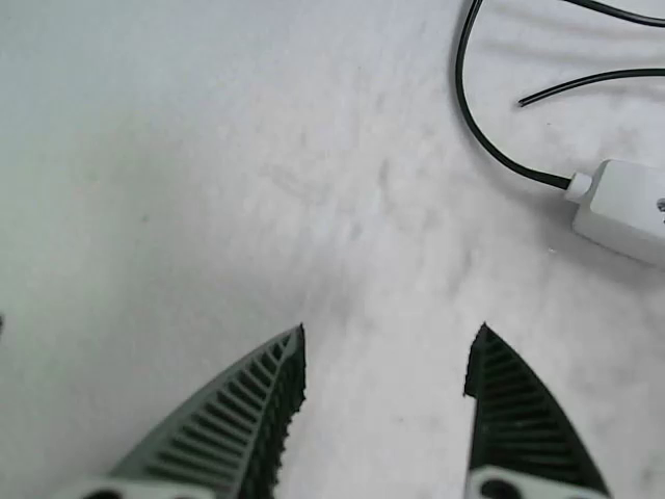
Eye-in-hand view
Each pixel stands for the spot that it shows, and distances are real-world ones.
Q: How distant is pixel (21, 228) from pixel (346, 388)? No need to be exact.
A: They're about 14cm apart.
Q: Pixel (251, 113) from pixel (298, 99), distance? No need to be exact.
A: Around 2cm.
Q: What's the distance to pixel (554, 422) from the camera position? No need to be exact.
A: 9cm from the camera.
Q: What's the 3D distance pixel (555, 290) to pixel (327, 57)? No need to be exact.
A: I'd say 12cm.
